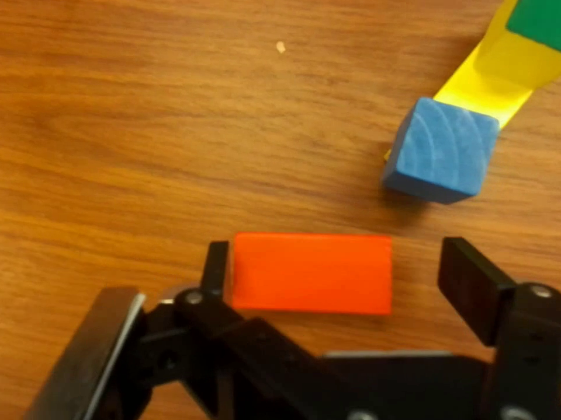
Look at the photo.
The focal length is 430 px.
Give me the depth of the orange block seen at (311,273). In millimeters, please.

164 millimeters

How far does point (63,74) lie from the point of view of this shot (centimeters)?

21.1 centimeters

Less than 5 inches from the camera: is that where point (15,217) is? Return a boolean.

false

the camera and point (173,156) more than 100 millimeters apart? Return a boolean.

true

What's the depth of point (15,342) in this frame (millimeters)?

199 millimeters

